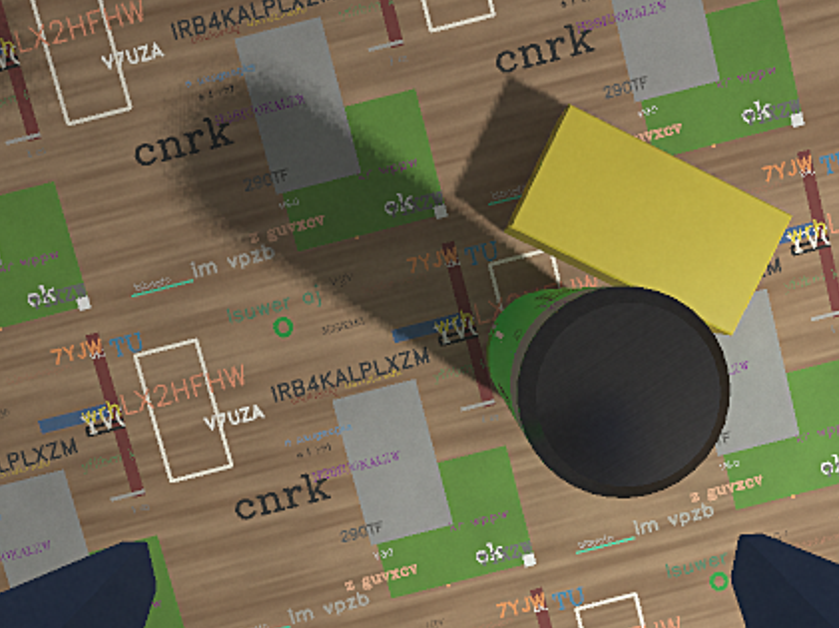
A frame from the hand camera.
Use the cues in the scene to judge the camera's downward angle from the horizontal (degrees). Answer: about 88°
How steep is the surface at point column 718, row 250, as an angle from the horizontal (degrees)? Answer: about 0°
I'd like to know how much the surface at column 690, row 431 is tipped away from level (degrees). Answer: about 0°
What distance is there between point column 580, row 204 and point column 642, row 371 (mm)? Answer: about 119mm
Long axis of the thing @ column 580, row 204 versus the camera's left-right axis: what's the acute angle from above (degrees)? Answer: about 26°
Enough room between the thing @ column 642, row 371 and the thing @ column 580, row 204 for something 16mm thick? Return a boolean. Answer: false
